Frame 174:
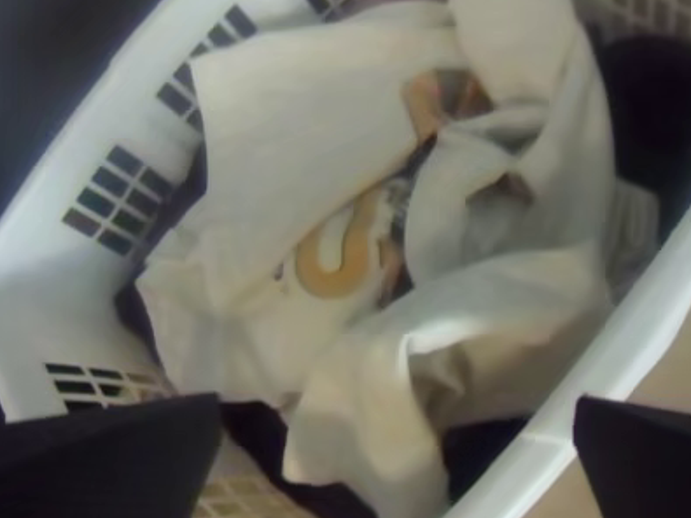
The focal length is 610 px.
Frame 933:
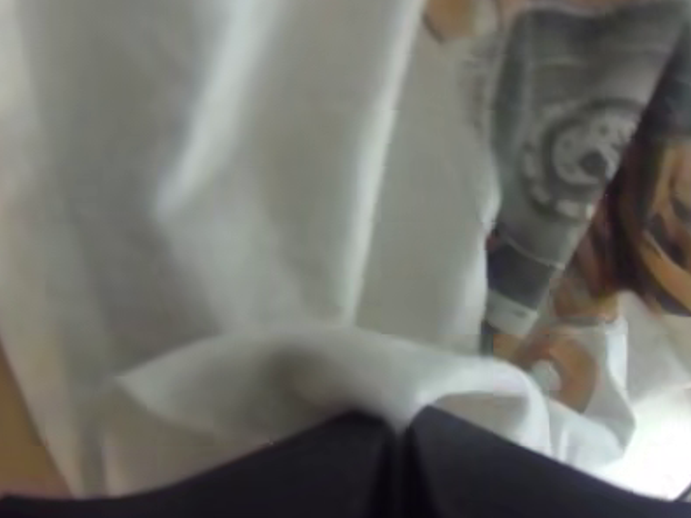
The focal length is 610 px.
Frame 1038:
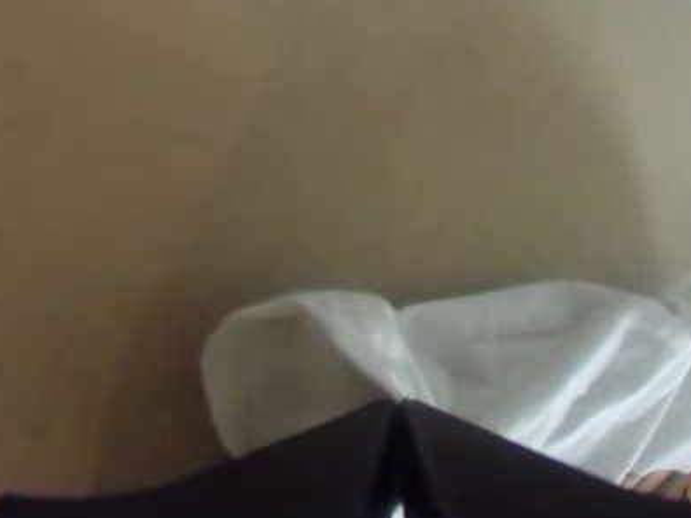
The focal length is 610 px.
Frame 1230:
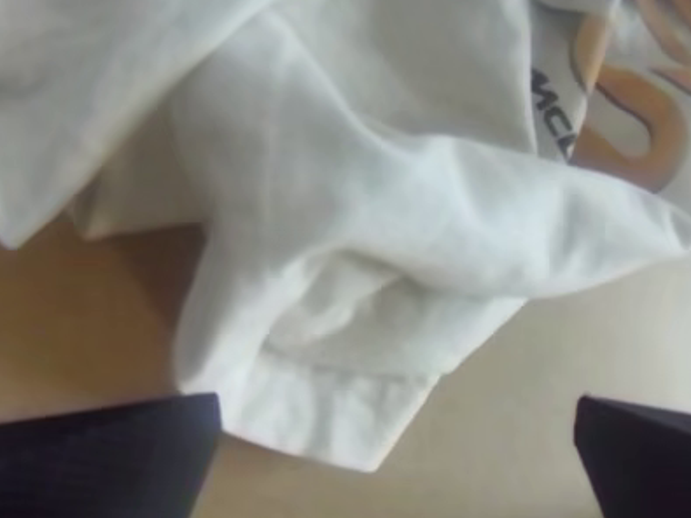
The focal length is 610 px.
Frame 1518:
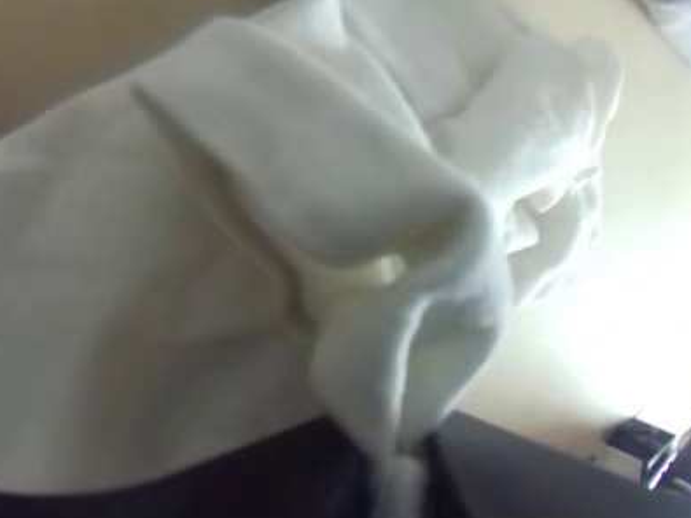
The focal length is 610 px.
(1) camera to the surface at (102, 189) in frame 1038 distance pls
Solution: I'd estimate 14.0 cm.
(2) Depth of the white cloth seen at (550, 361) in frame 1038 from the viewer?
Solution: The camera is 20.2 cm from the white cloth seen at (550, 361) in frame 1038.
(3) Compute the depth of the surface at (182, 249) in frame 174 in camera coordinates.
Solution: Its depth is about 44.5 cm.
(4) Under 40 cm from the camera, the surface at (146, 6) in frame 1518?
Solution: yes
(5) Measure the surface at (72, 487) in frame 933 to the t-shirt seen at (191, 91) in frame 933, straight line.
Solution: Approximately 11.4 cm.
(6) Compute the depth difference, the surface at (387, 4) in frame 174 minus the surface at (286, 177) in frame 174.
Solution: By about 9.0 cm.
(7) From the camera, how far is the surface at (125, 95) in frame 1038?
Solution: 14.0 cm from the camera.
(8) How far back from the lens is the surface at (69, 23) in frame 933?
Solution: That's 13.9 cm.
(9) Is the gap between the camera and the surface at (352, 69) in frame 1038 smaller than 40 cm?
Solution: yes
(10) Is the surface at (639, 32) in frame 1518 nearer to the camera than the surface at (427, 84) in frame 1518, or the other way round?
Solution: The surface at (427, 84) in frame 1518 is closer to the camera.
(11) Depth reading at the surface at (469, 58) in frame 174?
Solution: 40.6 cm from the camera.
